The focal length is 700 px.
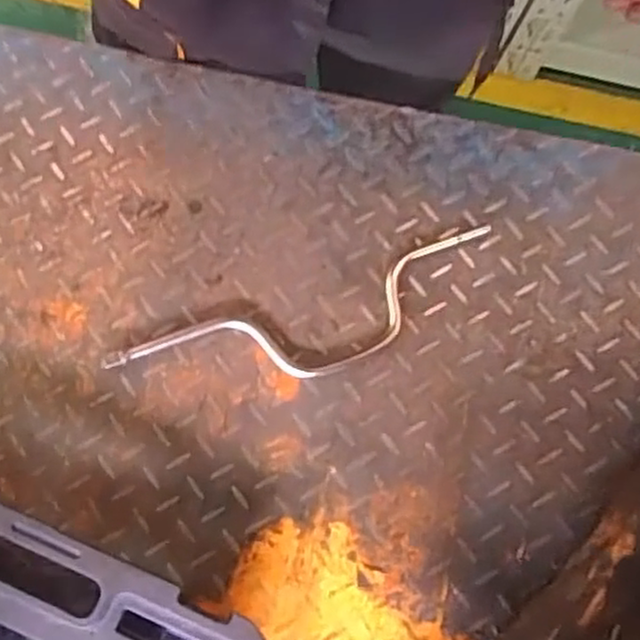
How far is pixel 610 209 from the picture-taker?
764 millimetres

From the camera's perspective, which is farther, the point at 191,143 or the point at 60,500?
the point at 191,143

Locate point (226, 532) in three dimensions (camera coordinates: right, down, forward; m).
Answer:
(-0.082, 0.185, 0.578)

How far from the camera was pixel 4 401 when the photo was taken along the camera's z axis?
584mm

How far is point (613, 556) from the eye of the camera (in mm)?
566

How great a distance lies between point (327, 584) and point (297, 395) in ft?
0.553

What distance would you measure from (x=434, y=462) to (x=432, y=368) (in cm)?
8.8

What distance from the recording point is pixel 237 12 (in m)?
0.641

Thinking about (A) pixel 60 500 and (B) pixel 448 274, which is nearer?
(A) pixel 60 500

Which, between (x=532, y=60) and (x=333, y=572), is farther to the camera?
(x=532, y=60)

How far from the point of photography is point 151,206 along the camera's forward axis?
0.676 m

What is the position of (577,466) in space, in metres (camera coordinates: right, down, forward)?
(0.224, 0.137, 0.666)

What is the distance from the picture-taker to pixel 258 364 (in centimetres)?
63.8

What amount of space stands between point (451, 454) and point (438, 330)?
0.387 ft

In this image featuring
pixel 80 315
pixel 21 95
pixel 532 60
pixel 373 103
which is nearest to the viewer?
pixel 80 315

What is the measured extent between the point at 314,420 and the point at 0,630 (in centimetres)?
32.1

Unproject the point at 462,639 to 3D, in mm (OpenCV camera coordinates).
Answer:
(118, 271, 585)

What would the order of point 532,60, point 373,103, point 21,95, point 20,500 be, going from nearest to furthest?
point 20,500 → point 21,95 → point 373,103 → point 532,60

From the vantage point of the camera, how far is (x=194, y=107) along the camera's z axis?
0.720 m

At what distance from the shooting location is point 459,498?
0.635m

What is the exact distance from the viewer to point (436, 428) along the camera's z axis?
652 mm

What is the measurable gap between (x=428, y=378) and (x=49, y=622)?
39.5cm

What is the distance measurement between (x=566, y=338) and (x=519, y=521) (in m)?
0.179
